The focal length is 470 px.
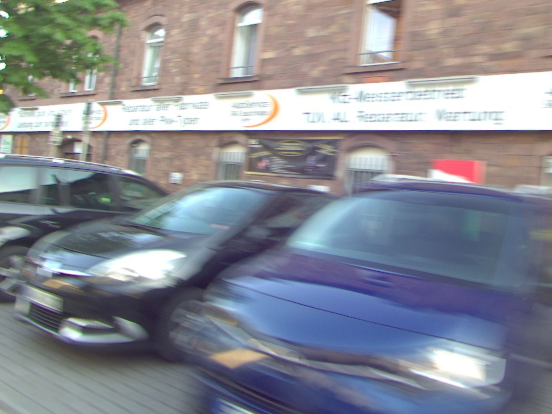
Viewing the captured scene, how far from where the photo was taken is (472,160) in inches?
344

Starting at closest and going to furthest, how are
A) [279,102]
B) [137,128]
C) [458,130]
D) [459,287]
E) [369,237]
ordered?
[459,287], [369,237], [458,130], [279,102], [137,128]

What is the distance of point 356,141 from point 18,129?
17.5 m

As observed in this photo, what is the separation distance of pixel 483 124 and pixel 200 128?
8.26m

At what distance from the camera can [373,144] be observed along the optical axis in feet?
33.6

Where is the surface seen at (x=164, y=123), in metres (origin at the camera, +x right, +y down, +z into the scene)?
(-3.33, -2.47, 15.11)

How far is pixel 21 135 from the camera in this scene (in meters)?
22.4

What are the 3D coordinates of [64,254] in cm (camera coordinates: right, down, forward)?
(-173, 39, 421)

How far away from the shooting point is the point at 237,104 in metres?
13.1

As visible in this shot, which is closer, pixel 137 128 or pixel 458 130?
pixel 458 130

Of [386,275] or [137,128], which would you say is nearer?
[386,275]

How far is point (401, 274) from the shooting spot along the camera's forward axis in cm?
261

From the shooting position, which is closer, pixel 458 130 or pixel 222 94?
pixel 458 130

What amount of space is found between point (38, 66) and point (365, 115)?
6762 millimetres

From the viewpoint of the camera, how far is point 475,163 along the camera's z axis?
28.2 feet

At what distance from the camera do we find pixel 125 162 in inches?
659

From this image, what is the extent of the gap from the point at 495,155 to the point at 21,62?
9496mm

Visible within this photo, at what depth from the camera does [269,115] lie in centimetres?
1219

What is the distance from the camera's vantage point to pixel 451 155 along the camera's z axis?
29.5 feet

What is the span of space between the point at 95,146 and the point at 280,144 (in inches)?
350

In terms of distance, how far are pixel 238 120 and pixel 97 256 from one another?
9340 millimetres

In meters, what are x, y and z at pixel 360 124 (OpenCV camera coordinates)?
(1.91, -1.76, 10.30)

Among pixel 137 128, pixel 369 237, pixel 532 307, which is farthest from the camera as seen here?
pixel 137 128
